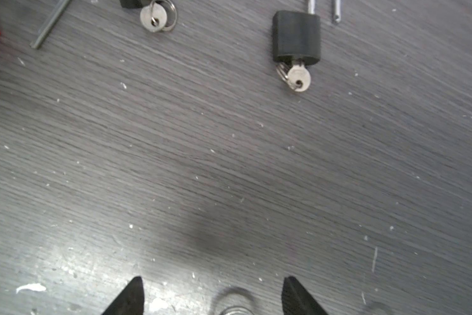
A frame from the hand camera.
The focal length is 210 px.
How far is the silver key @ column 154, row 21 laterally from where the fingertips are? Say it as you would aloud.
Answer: four centimetres to the left
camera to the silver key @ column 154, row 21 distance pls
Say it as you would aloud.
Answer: thirteen centimetres
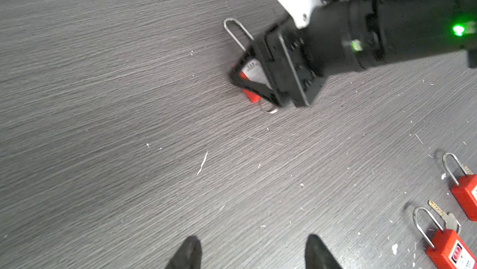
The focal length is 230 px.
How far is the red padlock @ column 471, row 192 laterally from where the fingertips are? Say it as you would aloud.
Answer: thirty centimetres to the right
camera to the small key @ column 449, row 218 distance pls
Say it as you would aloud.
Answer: thirty centimetres
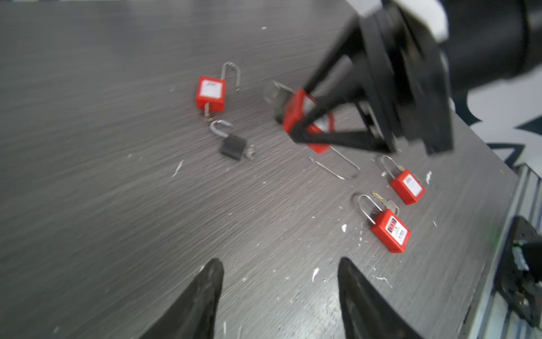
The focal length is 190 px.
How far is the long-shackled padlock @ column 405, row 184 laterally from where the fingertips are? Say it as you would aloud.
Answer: twenty-two centimetres to the right
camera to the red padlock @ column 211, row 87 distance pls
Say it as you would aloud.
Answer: twenty-nine centimetres
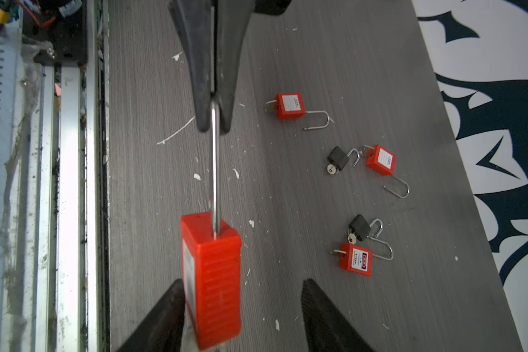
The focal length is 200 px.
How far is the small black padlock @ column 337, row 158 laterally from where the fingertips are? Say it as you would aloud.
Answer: seventeen centimetres to the right
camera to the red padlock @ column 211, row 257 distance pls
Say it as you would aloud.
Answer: eight centimetres
